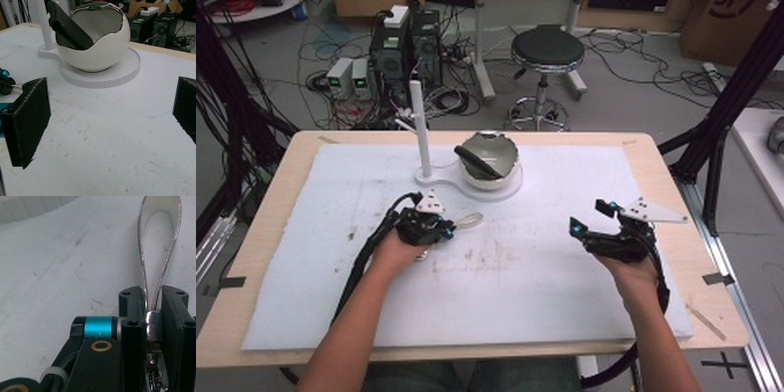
If I'm looking through this camera, how far away is the spot at (186,270), in cm? Round it.
12 centimeters
If I'm looking through this camera, how far away is the spot at (178,311), in cm? Round it.
8 centimeters
If I'm looking through this camera, how far away is the spot at (186,228), in cm? Round it.
14 centimeters
